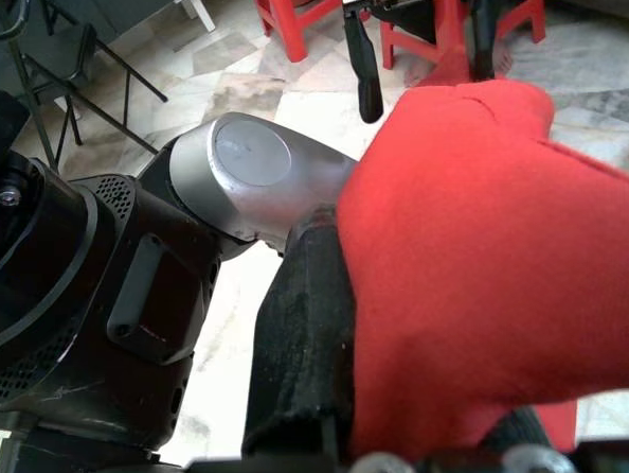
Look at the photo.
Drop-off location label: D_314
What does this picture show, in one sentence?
A robot's wrist camera looks down past a black and silver robot arm and a large piece of red fabric, with a marble-patterned floor and red stools behind.

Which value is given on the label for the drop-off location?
D_314

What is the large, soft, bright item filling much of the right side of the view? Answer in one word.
Cloth

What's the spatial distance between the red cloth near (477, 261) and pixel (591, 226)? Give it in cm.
1.8cm

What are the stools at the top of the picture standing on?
The stools are standing on the tiled floor.

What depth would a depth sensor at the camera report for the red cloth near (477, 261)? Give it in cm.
7.4cm

